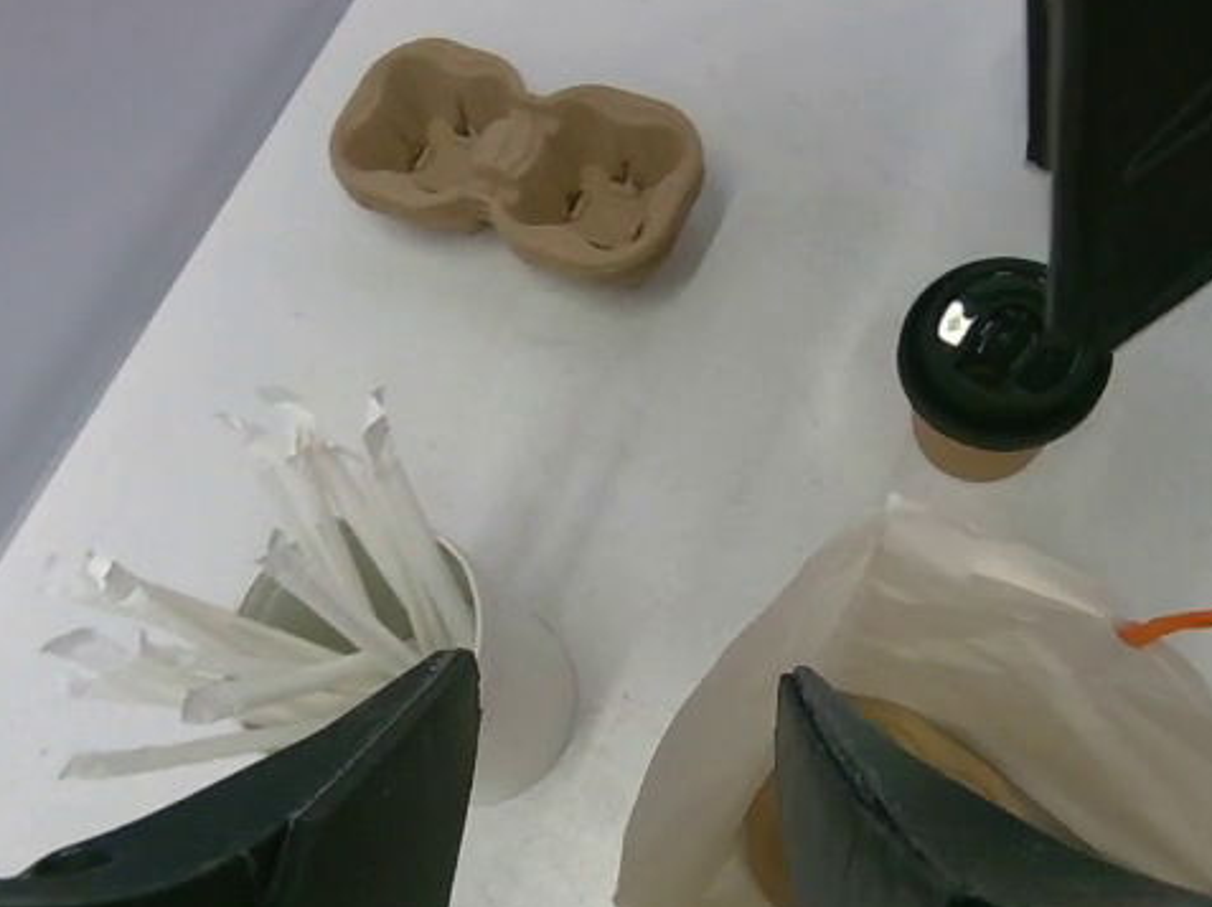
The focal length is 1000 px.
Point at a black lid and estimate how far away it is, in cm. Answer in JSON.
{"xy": [984, 377], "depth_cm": 41.3}
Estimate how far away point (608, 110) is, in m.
0.538
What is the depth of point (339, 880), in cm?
9.1
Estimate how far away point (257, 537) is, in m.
0.565
